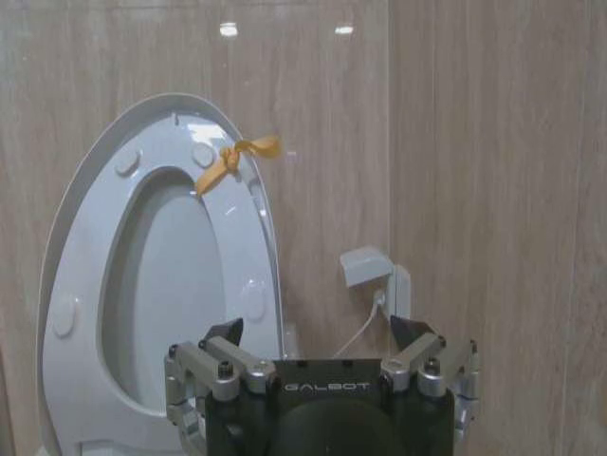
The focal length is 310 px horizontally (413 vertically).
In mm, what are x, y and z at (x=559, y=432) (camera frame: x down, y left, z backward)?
(139, -237, -284)

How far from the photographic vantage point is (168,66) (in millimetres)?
718

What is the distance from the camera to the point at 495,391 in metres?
0.371

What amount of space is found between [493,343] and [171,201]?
50.3 cm

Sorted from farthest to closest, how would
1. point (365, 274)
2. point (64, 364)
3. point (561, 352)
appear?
1. point (365, 274)
2. point (64, 364)
3. point (561, 352)

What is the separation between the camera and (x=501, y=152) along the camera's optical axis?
0.360m

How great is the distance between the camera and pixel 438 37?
50.5cm

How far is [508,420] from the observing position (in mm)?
348

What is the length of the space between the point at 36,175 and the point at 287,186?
1.897 feet

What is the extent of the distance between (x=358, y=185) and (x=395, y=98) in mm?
171

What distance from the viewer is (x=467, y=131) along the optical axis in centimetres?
42.8

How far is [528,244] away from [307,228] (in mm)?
487

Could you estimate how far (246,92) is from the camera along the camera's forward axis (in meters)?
0.735

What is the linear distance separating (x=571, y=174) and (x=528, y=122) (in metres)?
0.068

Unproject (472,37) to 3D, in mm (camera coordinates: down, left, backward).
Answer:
(-201, -228, -414)

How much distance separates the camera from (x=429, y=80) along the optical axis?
1.767ft

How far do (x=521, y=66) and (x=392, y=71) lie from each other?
1.347 ft

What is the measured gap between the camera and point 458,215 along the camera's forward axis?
45.0 centimetres

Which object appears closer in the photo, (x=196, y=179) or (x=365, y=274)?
(x=196, y=179)

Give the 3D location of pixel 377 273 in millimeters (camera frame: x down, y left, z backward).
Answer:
(59, -146, -622)

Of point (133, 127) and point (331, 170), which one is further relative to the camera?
point (331, 170)

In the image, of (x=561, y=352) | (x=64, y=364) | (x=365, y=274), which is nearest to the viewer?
(x=561, y=352)

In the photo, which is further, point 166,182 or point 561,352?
point 166,182
